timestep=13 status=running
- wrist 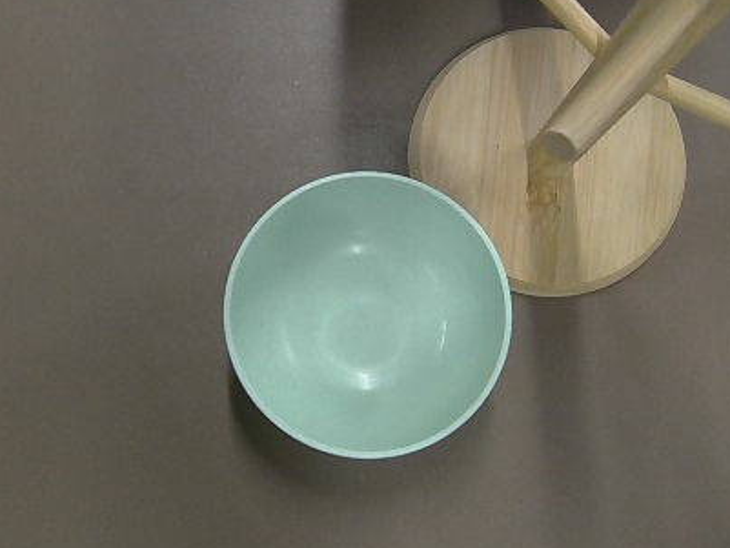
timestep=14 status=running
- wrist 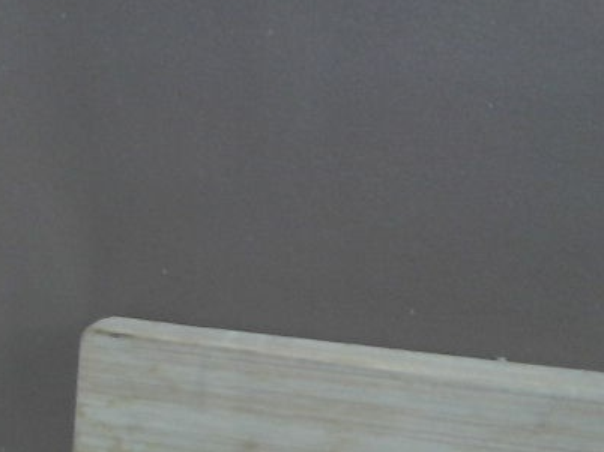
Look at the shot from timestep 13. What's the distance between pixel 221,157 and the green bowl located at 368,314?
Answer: Taking depth into account, pixel 221,157 and the green bowl located at 368,314 are 12.0 cm apart.
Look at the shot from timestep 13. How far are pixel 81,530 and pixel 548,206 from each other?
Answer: Measured point to point, pixel 81,530 and pixel 548,206 are 29.6 cm apart.
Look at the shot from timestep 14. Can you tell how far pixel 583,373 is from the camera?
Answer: Measured from the camera, pixel 583,373 is 17.5 cm away.
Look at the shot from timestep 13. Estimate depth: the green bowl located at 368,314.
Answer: The camera sees the green bowl located at 368,314 at a depth of 44.2 cm.
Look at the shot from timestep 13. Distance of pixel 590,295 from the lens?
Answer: The camera is separated from pixel 590,295 by 45.9 cm.
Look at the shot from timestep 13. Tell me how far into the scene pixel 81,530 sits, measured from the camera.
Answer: Measured from the camera, pixel 81,530 is 42.9 cm away.
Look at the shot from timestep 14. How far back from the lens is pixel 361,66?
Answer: The camera's distance to pixel 361,66 comes out to 18.5 cm.
